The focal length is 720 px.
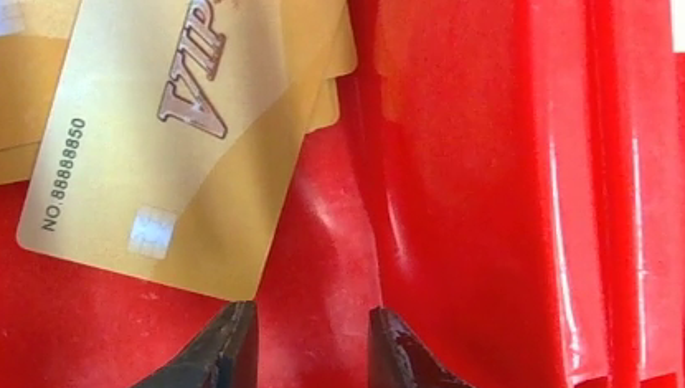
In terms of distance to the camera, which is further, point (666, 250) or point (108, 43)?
point (108, 43)

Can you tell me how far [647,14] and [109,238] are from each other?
10.9cm

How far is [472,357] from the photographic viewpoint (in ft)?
0.454

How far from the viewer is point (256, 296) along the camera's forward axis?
17.0 centimetres

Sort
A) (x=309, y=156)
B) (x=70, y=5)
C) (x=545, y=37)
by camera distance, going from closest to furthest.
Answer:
(x=545, y=37) < (x=70, y=5) < (x=309, y=156)

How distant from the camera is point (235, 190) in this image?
158 mm

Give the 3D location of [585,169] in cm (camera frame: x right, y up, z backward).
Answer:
(3.6, 0.4, -10.9)

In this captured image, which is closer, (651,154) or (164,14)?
(651,154)

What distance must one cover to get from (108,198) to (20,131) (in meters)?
0.022

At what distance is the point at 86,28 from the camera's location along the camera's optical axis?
146 mm

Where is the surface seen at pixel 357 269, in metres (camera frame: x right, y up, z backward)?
(0.003, -0.019, -0.175)

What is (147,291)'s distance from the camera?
162mm

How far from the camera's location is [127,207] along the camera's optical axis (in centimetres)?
15.1

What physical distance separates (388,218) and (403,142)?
0.90 inches

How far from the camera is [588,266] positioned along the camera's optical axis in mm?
110

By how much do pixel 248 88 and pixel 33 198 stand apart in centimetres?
5.1

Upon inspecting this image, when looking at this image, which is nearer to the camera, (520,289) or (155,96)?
(520,289)

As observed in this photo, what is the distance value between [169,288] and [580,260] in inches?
3.71

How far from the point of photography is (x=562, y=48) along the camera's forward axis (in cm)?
10.7

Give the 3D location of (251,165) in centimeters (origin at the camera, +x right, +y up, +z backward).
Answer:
(-2.1, 0.6, -15.9)

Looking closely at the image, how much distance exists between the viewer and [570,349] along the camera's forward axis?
0.111 metres

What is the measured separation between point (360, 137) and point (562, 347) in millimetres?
77

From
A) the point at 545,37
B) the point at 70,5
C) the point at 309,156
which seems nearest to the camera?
the point at 545,37
